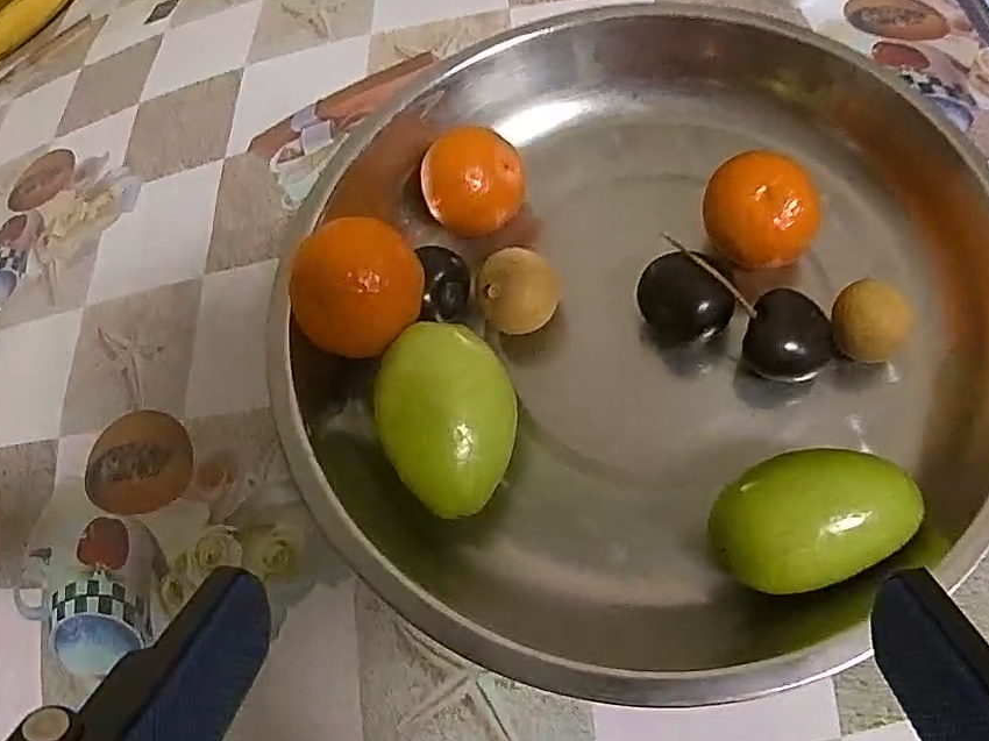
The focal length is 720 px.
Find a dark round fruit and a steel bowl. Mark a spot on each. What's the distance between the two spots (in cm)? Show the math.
Dark round fruit: at (682, 301), depth: about 20.3 cm
Steel bowl: at (584, 585), depth: about 19.1 cm
Gap in the image plane: about 8.4 cm
Depth gap = 20.3 - 19.1 = 1.2 cm
Distance = sqrt(gap in the image plane^2 + depth gap^2) = sqrt(8.4^2 + 1.2^2) = 8.5 cm
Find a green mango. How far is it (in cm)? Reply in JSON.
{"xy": [804, 522], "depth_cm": 16.1}
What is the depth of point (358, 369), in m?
0.215
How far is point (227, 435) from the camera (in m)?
0.225
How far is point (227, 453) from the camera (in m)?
0.222
